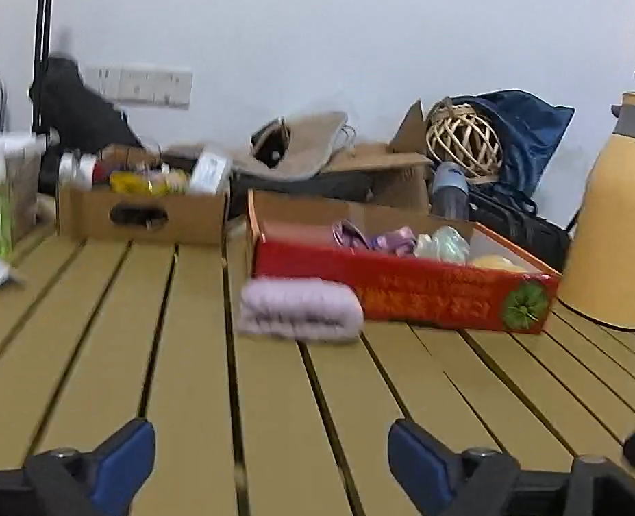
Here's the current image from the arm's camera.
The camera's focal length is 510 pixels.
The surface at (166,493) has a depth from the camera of 23cm.
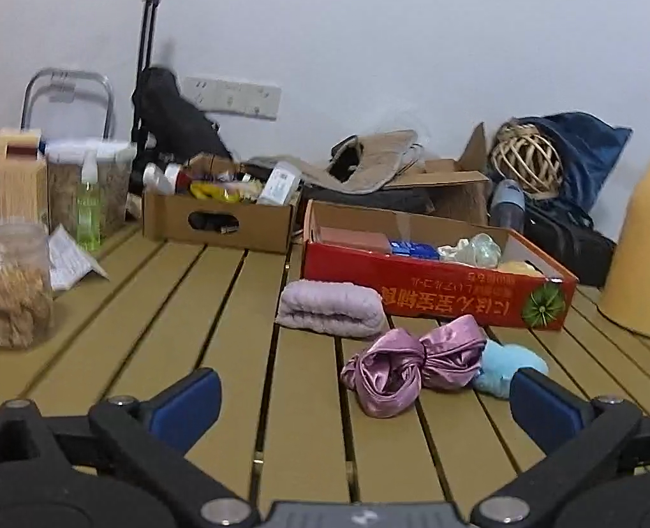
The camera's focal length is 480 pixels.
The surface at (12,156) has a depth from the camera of 51cm.
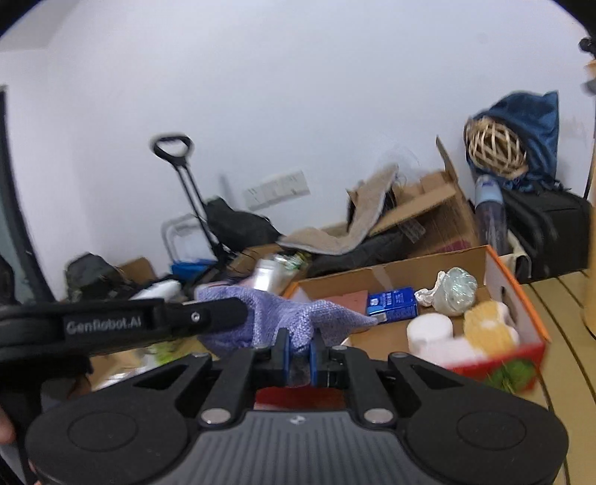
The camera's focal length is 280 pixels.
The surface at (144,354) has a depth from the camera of 53cm.
